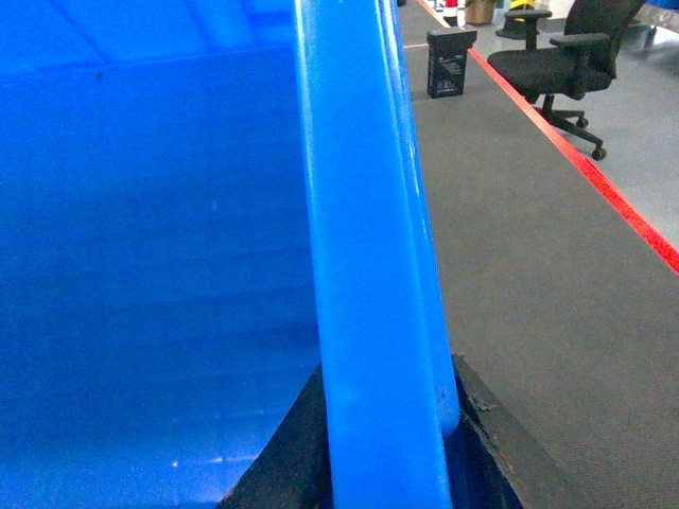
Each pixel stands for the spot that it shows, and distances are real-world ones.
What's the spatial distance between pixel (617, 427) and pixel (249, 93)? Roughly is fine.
42 centimetres

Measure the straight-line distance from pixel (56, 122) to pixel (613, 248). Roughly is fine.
64 centimetres

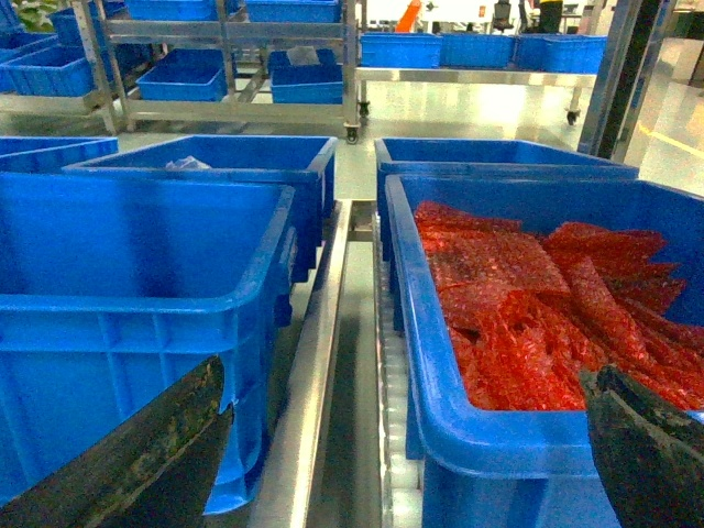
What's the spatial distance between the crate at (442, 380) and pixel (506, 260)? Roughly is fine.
34 centimetres

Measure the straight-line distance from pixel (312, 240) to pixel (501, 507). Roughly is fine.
52 centimetres

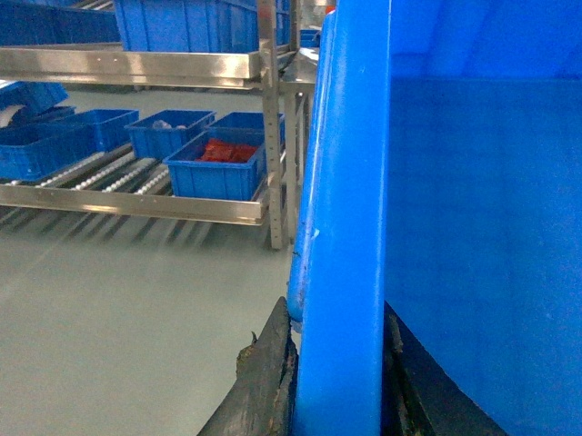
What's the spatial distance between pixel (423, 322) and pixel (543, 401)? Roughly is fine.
7 centimetres

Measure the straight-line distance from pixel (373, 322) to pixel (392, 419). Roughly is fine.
2 centimetres

